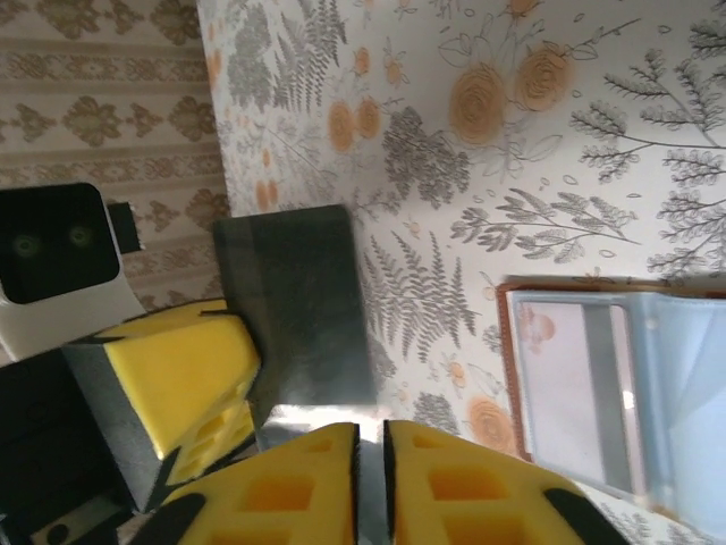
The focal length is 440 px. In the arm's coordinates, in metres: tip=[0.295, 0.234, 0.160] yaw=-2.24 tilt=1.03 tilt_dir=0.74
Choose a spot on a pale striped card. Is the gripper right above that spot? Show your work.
Pale striped card: pixel (573, 386)
Spot straight below the gripper: (687, 306)
Gap right in the image ~ -0.039 m
Gap up in the image ~ -0.054 m
Image right, in the arm's axes = (cos(yaw), sin(yaw)) = (cos(-2.24), sin(-2.24)) = (-0.620, -0.784)
Image up, in the arm's axes = (-sin(yaw), cos(yaw)) = (0.784, -0.620)
Move = gap right * image right + gap up * image up = -0.039 * (-0.620, -0.784) + (-0.054) * (0.784, -0.620) = (-0.018, 0.064) m
Target = tip + move = (0.295, 0.234) + (-0.018, 0.064) = (0.277, 0.298) m
Length of the move = sqrt((-0.018)**2 + 0.064**2) = 0.066 m
Lined up (within 0.02 m)? 0.066 >= 0.02, so no
